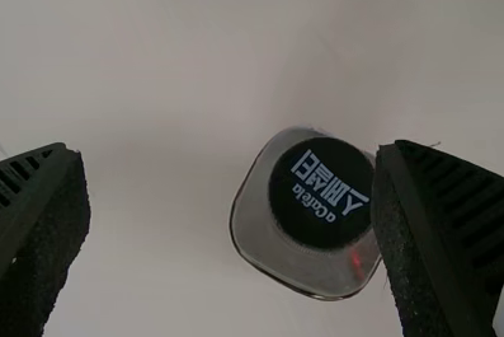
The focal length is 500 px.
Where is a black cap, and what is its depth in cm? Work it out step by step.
Location: (320, 183)
Edges: (321, 137), (321, 249)
Apparent size = 249 − 137 = 112 px
Actual size ≈ 3.7 cm
Depth = focal length × actual size / apparent size = 500 × 3.7 / 112 = 16.5 cm
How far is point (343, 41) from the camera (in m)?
0.363
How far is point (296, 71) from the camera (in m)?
0.357
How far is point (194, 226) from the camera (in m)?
0.328
